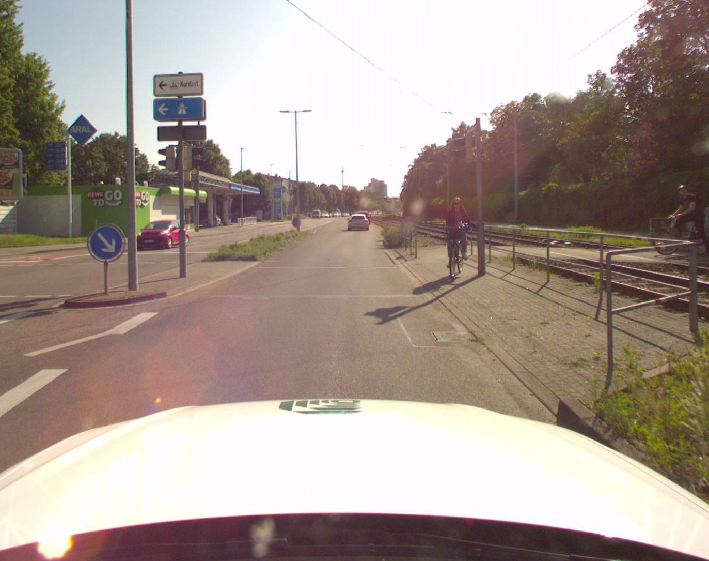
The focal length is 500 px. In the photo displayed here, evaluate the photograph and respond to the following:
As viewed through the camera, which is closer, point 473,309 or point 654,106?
point 473,309

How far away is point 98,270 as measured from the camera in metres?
13.4

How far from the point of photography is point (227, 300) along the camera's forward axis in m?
8.71

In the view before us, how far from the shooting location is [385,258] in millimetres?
16177

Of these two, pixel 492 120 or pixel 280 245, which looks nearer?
pixel 280 245

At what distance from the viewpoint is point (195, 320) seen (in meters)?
7.10

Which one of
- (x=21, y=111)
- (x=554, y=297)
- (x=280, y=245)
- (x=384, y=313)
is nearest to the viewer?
(x=384, y=313)

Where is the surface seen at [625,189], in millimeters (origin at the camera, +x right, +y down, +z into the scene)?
(15065, -5153, 29130)

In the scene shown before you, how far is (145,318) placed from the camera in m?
7.26

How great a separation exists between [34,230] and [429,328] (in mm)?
36779

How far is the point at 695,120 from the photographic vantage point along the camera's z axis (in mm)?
24908

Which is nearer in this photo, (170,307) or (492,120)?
(170,307)

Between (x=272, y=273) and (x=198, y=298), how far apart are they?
3642 millimetres

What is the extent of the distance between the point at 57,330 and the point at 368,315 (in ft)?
14.0

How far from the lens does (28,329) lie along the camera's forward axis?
6517 millimetres

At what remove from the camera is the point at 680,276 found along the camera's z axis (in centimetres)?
1179

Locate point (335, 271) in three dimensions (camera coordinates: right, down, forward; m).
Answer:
(-0.54, -0.27, 13.08)

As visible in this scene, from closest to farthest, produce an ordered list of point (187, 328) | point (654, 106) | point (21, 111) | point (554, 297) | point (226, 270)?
point (187, 328), point (554, 297), point (226, 270), point (654, 106), point (21, 111)

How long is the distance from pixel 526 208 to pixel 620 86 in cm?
1167

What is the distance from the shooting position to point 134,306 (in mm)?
8109

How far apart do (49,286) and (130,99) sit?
14.5 ft

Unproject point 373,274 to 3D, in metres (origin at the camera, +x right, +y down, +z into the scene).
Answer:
(0.41, -0.19, 12.56)

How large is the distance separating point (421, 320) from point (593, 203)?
1172 inches
